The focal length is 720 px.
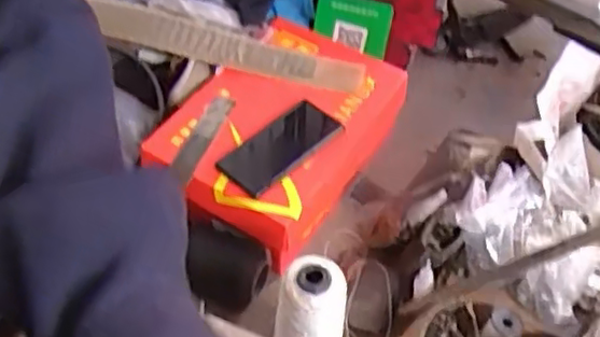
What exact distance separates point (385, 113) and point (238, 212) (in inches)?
9.43

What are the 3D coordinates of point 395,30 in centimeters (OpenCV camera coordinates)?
(13.5, -19.4, 100.7)

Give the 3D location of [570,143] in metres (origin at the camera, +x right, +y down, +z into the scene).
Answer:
(0.302, -0.028, 0.796)

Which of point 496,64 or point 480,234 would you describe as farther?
point 496,64

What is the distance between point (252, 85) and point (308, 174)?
142mm

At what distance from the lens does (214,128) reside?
863 mm

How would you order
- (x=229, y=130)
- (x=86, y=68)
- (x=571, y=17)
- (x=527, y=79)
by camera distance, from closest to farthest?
(x=86, y=68) < (x=571, y=17) < (x=229, y=130) < (x=527, y=79)

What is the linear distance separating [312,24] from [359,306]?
40.3 centimetres

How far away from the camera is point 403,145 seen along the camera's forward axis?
99.5cm

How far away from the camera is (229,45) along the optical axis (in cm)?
90.8

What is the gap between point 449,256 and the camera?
789mm

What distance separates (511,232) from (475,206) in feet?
0.16

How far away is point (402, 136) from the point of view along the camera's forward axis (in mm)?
1000

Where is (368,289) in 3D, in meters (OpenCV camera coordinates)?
(0.081, 0.141, 0.841)

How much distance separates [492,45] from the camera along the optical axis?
1086 mm

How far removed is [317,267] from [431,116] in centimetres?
39.2

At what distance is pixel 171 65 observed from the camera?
906 mm

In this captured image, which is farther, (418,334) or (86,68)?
(418,334)

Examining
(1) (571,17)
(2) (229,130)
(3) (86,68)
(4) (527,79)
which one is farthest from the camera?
(4) (527,79)

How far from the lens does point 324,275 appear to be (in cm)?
69.7

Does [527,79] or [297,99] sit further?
[527,79]

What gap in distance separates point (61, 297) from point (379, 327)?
55.6cm

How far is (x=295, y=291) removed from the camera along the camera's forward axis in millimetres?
695
